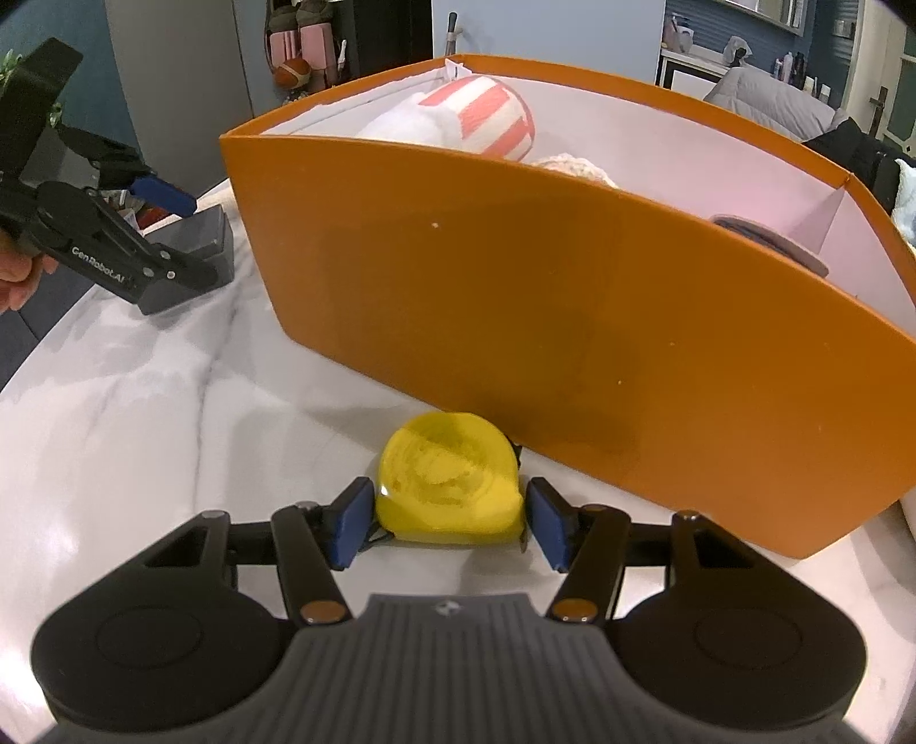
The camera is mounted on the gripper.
<question>What is the direct line distance between the yellow round container at x=446, y=469 and the orange box at x=656, y=352?</question>
<answer>7 centimetres.</answer>
<question>Width of the yellow round container please.</question>
<answer>4 centimetres.</answer>
<question>Say the depth of the orange box.</question>
<answer>11 centimetres.</answer>
<question>How far away from the viewer does the yellow round container sit?</question>
<answer>14 centimetres.</answer>
